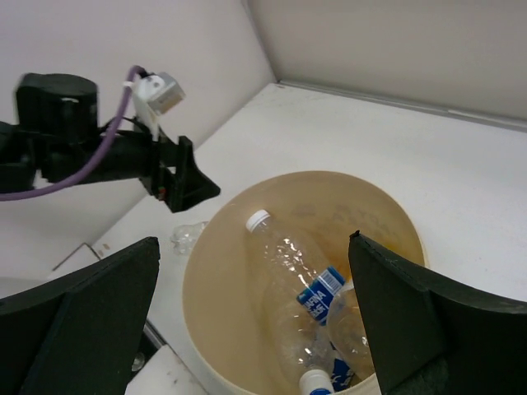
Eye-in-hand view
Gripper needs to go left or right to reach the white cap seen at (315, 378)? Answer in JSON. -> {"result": "right"}
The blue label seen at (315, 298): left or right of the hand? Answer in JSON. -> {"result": "right"}
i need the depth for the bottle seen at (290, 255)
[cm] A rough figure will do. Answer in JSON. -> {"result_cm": 37}
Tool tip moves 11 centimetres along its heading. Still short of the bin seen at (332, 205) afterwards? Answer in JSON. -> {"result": true}
